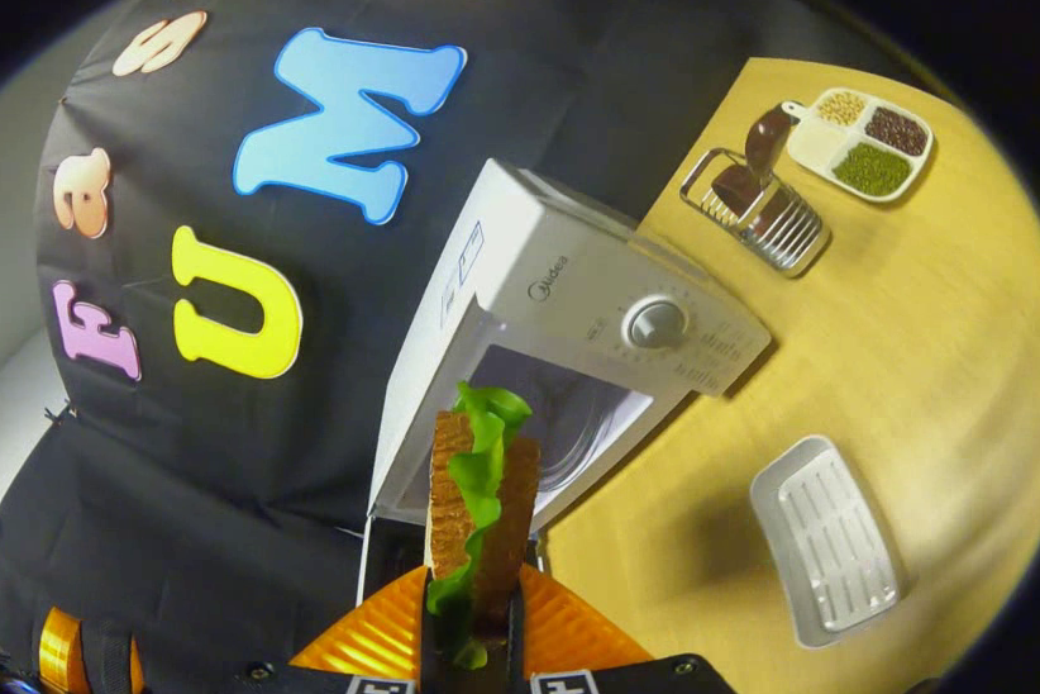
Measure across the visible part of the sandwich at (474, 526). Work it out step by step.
Actual size ~ 3.3 cm
Endpoints: (426, 521), (528, 533)
Apparent size = sqrt((528 - 426)**2 + (533 - 521)**2) = 103 px
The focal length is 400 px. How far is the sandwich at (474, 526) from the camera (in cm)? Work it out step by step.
Distance from the camera = focal length * actual size / apparent size = 400 * 3.3 / 103 = 12.8 cm
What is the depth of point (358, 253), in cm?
57.9
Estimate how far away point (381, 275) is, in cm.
60.5
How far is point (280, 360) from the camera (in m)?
0.711
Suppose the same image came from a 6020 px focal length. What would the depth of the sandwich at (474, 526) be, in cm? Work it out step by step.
Distance from the camera = focal length * actual size / apparent size = 6020 * 3.3 / 103 = 192.9 cm
